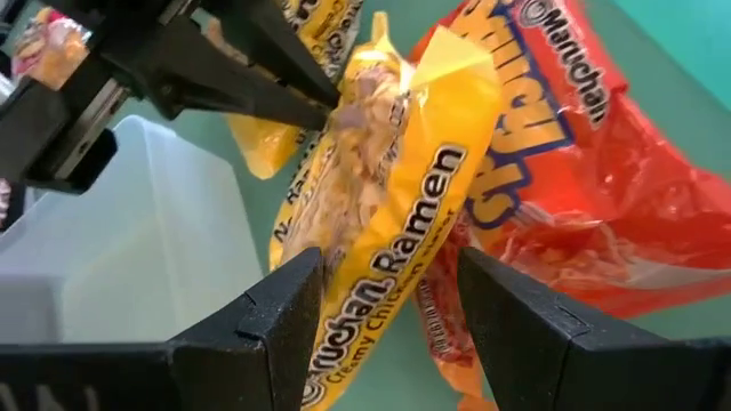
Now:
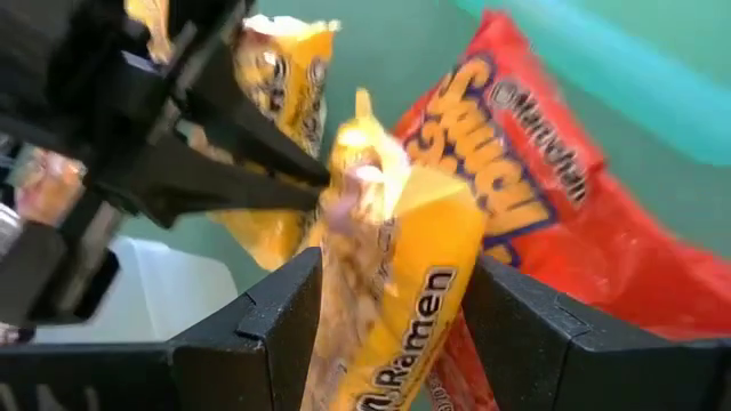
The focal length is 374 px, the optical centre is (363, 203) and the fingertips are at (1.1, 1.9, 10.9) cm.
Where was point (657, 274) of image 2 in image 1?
[667, 197]
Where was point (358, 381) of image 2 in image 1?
[355, 265]
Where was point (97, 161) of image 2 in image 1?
[105, 28]
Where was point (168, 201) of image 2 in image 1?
[175, 91]
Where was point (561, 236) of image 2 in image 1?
[575, 155]
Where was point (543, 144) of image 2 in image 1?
[568, 63]
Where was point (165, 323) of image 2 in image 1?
[168, 205]
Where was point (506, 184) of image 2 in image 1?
[525, 102]
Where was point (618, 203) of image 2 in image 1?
[635, 124]
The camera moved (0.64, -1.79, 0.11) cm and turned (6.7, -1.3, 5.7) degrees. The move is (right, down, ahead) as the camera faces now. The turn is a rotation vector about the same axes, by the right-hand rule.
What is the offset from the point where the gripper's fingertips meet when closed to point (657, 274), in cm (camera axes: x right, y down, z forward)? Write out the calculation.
Match in image 1: (667, 197)
Lens distortion: small
Without the rotation = (667, 197) rotated by (-6.7, 1.3, -5.7) degrees = (681, 210)
Parallax in y = 210 - 274 = -64 px
Pixels from centre = 210 - 203 = 7 px
Depth = (focal length · move down - pixels from centre · move ahead) / parallax = (374 · (-1.79) - 7 · 0.11) / (-64) = (-669.46 - 0.77) / (-64) = -670.23 / (-64) = 10.5 cm
Right of the camera = (x - centre x) · depth / focal length = (657 - 363) · 10.5 / 374 = 8.3 cm
Down from the camera = (y - centre y) · depth / focal length = (274 - 203) · 10.5 / 374 = 2.0 cm
From the fingertips = (right, down, depth) - fingertips = (8.3, 2.0, 10.5) - (1.1, 1.9, 10.9) = (7.2, 0.1, -0.4) cm
If I closed now, would that point be between the fingertips? no
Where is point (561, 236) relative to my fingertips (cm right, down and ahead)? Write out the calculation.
Match in image 1: (575, 155)
Lens distortion: small
Without the rotation = (575, 155) rotated by (-6.7, 1.3, -5.7) degrees = (580, 177)
Parallax in y = 177 - 236 = -59 px
Pixels from centre = 177 - 203 = -26 px
Depth = (focal length · move down - pixels from centre · move ahead) / parallax = (374 · (-1.79) - (-26) · 0.11) / (-59) = (-669.46 - (-2.86)) / (-59) = -666.6 / (-59) = 11.3 cm
Right of the camera = (x - centre x) · depth / focal length = (561 - 363) · 11.3 / 374 = 6.0 cm
Down from the camera = (y - centre y) · depth / focal length = (236 - 203) · 11.3 / 374 = 1.0 cm
From the fingertips = (right, down, depth) - fingertips = (6.0, 1.0, 11.3) - (1.1, 1.9, 10.9) = (4.9, -0.9, 0.4) cm
If I closed now, would that point be between the fingertips? maybe
